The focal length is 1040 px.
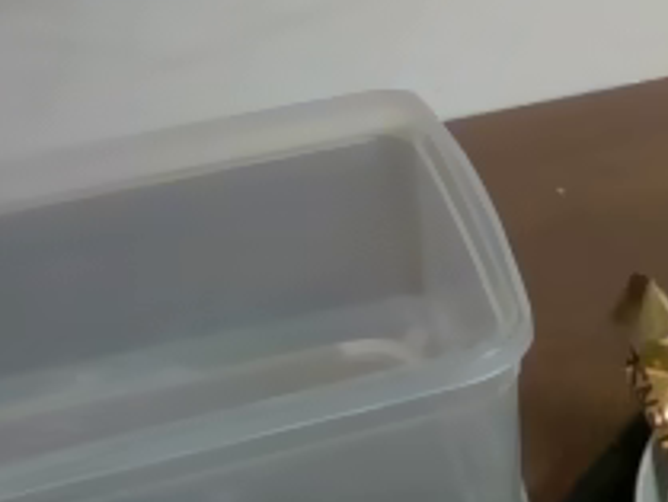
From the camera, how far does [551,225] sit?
1.672ft

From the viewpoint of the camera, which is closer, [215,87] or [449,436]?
[449,436]

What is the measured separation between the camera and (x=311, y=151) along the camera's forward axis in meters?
0.40

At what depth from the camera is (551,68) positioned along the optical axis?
63.5cm

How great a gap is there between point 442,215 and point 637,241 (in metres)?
0.18

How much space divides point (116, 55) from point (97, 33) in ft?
0.05

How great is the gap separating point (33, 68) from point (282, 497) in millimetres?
414

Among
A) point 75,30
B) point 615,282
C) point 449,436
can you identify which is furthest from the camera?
point 75,30

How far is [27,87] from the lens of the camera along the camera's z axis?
0.61 meters

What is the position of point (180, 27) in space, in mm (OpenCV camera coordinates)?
(-82, -124, 604)

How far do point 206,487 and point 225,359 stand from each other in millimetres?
196

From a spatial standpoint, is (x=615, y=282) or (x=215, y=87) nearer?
(x=615, y=282)

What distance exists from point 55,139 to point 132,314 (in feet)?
0.73

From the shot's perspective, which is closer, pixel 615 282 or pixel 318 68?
pixel 615 282

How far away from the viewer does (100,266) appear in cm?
42.5

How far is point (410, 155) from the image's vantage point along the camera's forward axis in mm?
387

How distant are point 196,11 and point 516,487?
403mm

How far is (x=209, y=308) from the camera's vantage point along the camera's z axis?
0.44 m

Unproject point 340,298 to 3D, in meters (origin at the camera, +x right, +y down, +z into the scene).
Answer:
(0.005, 0.020, 0.441)

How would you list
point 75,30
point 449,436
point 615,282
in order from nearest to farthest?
point 449,436 → point 615,282 → point 75,30

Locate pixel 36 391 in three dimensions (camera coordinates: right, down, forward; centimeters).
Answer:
(-11.5, 5.6, 44.6)

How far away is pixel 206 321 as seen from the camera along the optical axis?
442 millimetres

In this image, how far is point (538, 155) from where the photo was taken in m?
0.58
